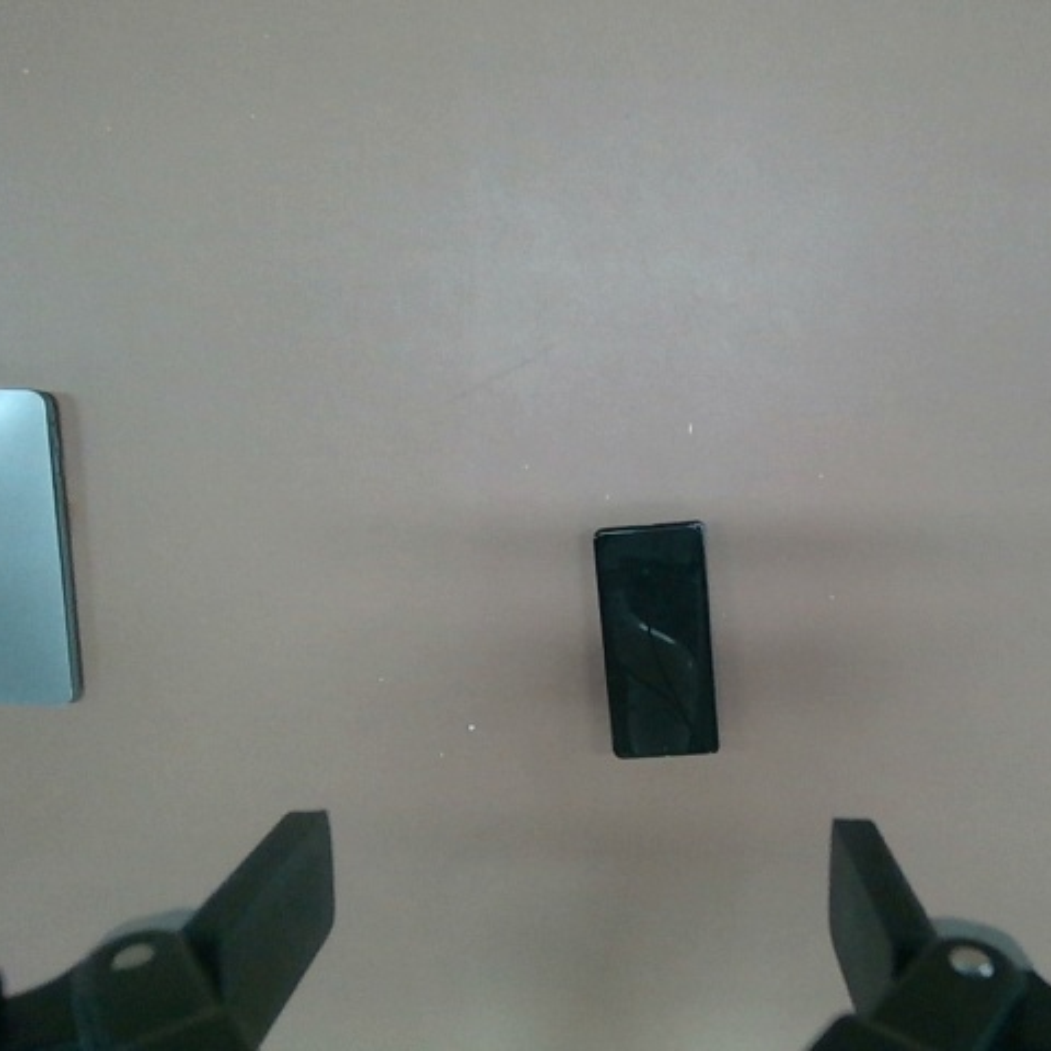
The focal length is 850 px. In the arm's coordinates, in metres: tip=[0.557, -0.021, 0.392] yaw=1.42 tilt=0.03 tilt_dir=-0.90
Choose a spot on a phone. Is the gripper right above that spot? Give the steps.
Phone: pixel (651, 568)
Where the gripper would land: (635, 539)
Offset right in the image ≈ 0.010 m
Offset up in the image ≈ -0.020 m
Image right, in the arm's axes = (cos(yaw), sin(yaw)) = (cos(1.42), sin(1.42)) = (0.150, 0.989)
Image up, in the arm's axes = (-sin(yaw), cos(yaw)) = (-0.989, 0.150)
Move = offset right × image right + offset up × image up = 0.010 × (0.150, 0.989) + (-0.020) × (-0.989, 0.150) = (0.021, 0.007) m
Goal = tip + move = (0.557, -0.021) + (0.021, 0.007) = (0.578, -0.014) m
Distance to move = √(0.021² + 0.007²) = 0.022 m
Lined up (within 0.02 m)? 0.022 ≥ 0.02, so no
